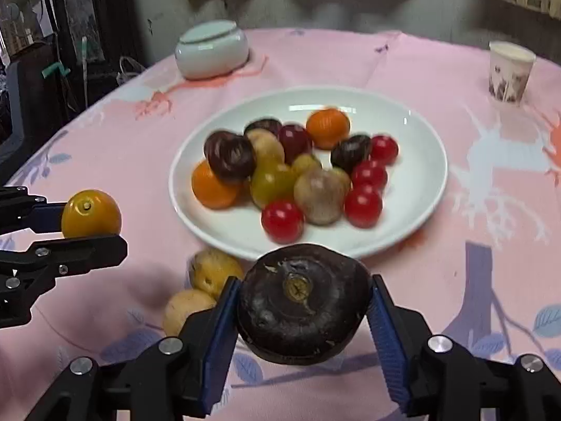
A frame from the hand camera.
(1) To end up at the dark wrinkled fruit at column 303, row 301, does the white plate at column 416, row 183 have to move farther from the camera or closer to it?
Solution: closer
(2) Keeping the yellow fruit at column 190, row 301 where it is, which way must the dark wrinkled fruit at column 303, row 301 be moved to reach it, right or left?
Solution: left
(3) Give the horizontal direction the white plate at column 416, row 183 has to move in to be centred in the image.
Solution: left
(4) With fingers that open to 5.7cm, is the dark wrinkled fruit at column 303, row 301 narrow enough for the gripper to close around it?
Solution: yes
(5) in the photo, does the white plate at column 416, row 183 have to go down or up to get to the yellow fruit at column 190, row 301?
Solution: down
